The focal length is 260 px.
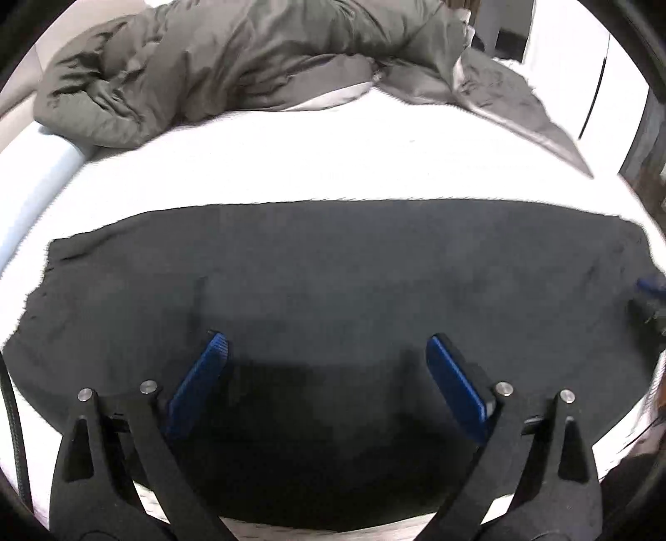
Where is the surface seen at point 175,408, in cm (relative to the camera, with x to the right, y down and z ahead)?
(-5.2, 4.9, 6.7)

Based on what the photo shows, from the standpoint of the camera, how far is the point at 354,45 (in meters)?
0.487

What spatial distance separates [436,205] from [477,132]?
33.6 centimetres

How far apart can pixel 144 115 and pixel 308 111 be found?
0.340m

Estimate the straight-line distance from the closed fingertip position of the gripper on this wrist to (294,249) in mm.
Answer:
87

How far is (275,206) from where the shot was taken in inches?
9.22

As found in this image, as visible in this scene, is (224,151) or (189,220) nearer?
(189,220)

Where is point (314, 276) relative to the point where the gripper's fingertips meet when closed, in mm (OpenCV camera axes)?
(-9, -27, 52)

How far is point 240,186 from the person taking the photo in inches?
10.49

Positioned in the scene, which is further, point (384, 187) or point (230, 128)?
point (230, 128)

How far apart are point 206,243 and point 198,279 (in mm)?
38

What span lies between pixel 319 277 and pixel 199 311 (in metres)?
0.089

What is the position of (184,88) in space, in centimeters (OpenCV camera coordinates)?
(-27.2, -33.4, 34.7)

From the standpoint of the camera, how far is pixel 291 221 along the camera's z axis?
0.722ft

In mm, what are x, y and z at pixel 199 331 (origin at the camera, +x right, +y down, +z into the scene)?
(-85, 44, 152)

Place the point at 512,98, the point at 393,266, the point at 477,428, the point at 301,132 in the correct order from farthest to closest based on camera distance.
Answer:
the point at 512,98, the point at 301,132, the point at 393,266, the point at 477,428

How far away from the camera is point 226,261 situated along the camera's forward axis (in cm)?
19.0

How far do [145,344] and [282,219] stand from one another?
153 mm

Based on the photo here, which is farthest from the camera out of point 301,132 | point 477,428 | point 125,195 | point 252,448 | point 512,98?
point 512,98

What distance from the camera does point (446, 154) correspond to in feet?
1.095

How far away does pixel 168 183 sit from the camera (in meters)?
0.276

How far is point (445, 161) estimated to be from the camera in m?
0.320

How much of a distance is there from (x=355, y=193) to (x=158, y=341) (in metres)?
0.225

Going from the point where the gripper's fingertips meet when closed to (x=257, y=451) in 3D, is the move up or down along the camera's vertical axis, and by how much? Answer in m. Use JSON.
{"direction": "down", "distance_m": 0.074}

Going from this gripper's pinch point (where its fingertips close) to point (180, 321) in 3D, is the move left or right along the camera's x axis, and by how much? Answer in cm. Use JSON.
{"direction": "left", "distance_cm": 10.2}

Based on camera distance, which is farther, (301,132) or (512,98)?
(512,98)

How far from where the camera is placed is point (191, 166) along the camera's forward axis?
300 millimetres
